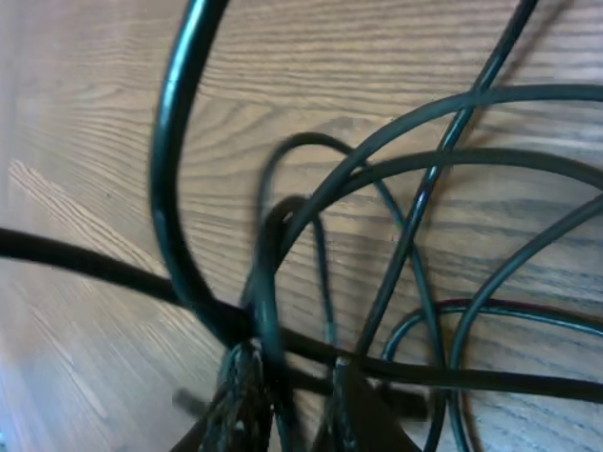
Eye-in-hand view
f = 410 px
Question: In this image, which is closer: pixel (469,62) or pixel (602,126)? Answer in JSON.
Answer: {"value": "pixel (602,126)"}

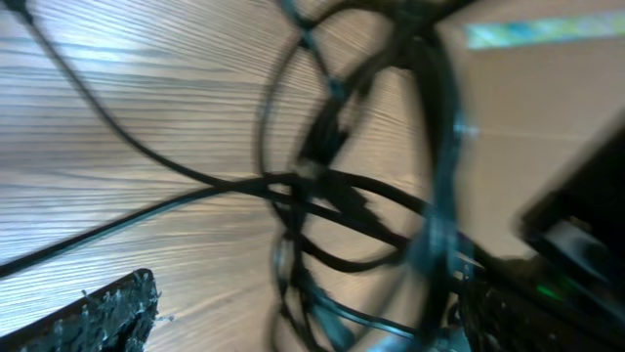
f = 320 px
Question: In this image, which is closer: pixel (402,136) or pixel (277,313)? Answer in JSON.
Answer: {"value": "pixel (277,313)"}

